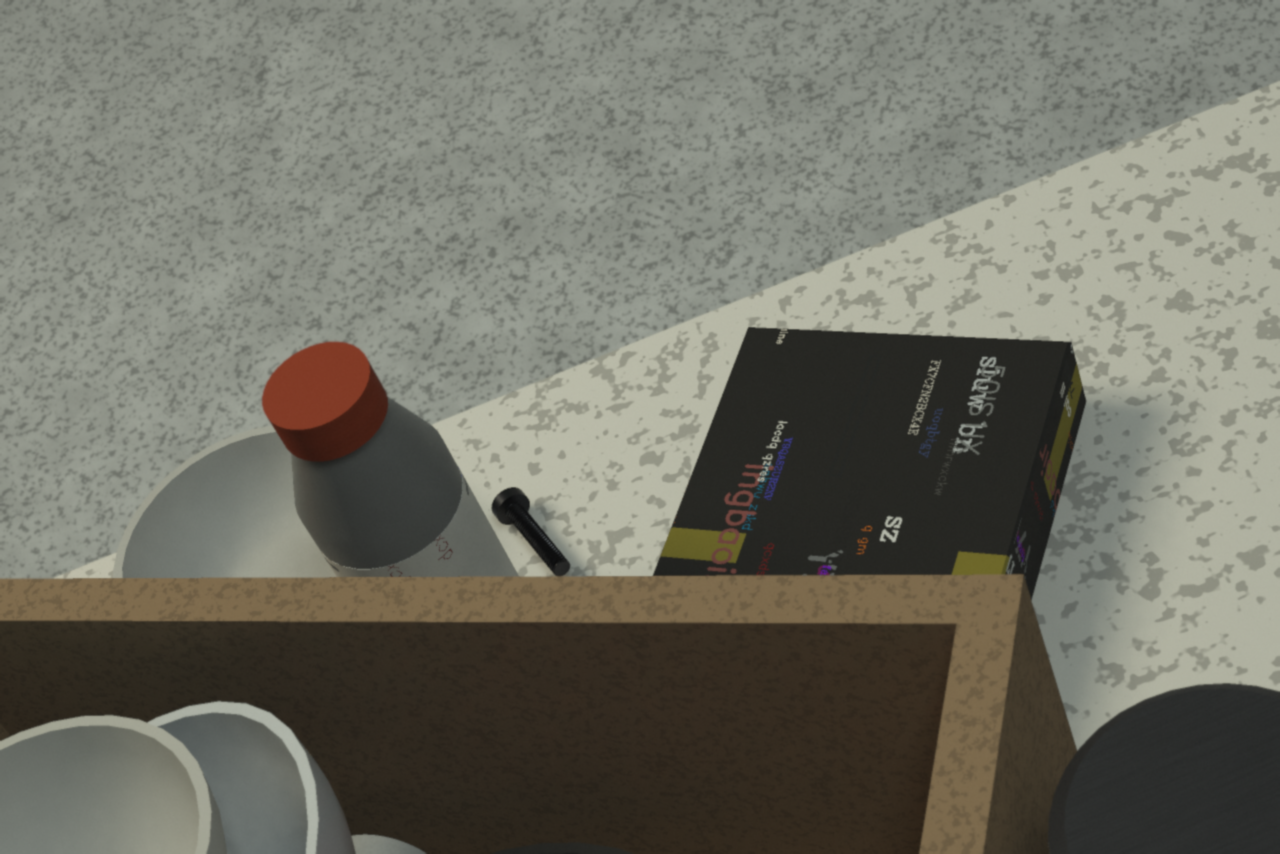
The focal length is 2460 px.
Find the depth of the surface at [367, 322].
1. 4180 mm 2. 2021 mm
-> 2
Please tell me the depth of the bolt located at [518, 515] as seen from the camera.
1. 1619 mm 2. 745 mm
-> 2
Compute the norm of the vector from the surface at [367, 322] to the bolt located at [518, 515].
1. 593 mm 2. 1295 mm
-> 2
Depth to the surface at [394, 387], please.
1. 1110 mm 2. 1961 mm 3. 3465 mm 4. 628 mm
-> 2
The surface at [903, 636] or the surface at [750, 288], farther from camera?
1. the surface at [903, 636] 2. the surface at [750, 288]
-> 2
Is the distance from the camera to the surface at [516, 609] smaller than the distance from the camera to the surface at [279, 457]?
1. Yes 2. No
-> 1
